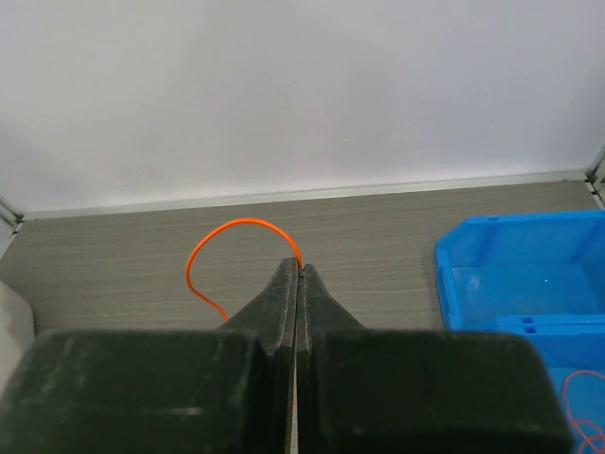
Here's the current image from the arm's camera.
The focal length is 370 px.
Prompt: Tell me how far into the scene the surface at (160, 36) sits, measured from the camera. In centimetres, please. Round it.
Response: 51

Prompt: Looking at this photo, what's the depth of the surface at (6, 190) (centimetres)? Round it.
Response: 77

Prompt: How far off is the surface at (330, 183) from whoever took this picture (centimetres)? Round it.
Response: 72

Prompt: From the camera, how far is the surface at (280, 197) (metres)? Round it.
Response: 0.72

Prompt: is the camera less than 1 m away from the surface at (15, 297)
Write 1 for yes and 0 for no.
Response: 1

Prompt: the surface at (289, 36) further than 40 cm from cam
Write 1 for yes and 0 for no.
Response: 1

